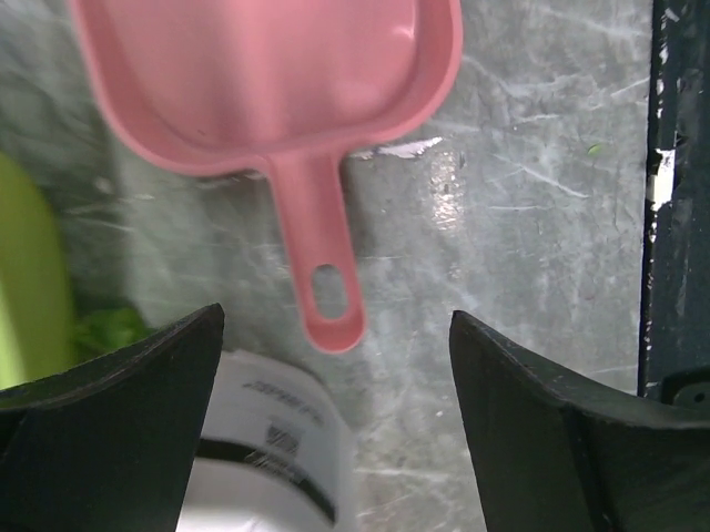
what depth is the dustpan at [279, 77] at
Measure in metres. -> About 0.187 m from the camera.
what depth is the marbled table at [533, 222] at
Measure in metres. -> About 0.216 m from the camera.
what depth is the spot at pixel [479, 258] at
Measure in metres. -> About 0.220 m from the camera.
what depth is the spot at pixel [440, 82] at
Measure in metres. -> About 0.164 m from the camera.
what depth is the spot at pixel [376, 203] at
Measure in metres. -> About 0.207 m from the camera.
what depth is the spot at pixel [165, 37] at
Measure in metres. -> About 0.179 m from the camera.
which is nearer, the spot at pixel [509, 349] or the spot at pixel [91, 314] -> Pretty sure it's the spot at pixel [509, 349].
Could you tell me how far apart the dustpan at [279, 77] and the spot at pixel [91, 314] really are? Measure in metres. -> 0.147 m or so.
